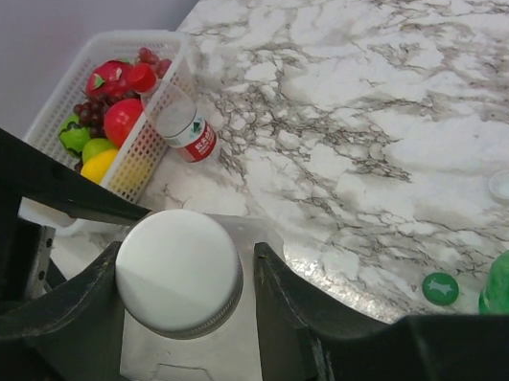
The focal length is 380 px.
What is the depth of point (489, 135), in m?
0.393
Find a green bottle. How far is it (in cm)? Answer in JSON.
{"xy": [497, 295], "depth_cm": 25.1}
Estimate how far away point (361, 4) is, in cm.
55.5
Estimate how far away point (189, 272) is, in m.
0.112
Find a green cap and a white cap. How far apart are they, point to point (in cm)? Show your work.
Green cap: pixel (441, 290), depth ≈ 34.5 cm
White cap: pixel (179, 272), depth ≈ 11.2 cm
Gap in the image plane ≈ 23.2 cm
Depth gap = 34.5 - 11.2 = 23.3 cm
Straight-line distance = √(gap in the image plane² + depth gap²) = √(23.2² + 23.3²) = 32.9 cm
